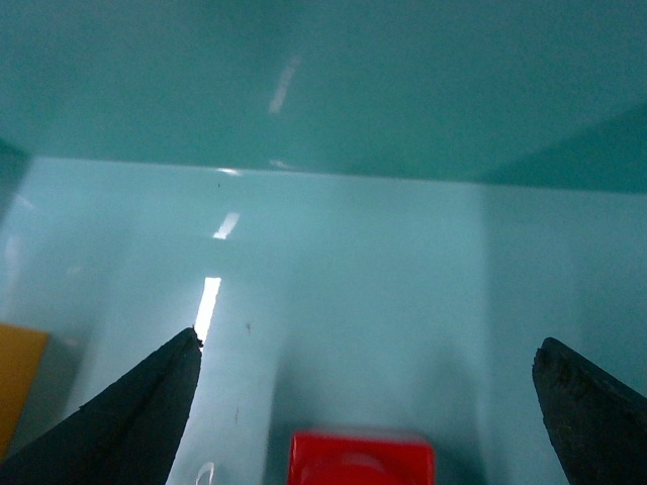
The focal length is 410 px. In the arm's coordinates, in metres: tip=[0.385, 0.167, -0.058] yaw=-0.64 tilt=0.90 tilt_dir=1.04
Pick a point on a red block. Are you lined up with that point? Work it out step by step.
Red block: pixel (325, 457)
Spot straight below the gripper: (369, 357)
Gap right in the picture ≈ -0.010 m
Gap up in the picture ≈ -0.026 m
Picture right, in the arm's axes = (cos(yaw), sin(yaw)) = (cos(-0.64), sin(-0.64)) = (0.802, -0.597)
Picture up, in the arm's axes = (-sin(yaw), cos(yaw)) = (0.597, 0.802)
Move = gap right * picture right + gap up * picture up = -0.010 * (0.802, -0.597) + (-0.026) * (0.597, 0.802) = (-0.024, -0.015) m
New position = tip + move = (0.385, 0.167) + (-0.024, -0.015) = (0.361, 0.152) m
Length of the move = sqrt((-0.024)^2 + (-0.015)^2) = 0.028 m
Lined up (within 0.02 m)? 0.028 >= 0.02, so no
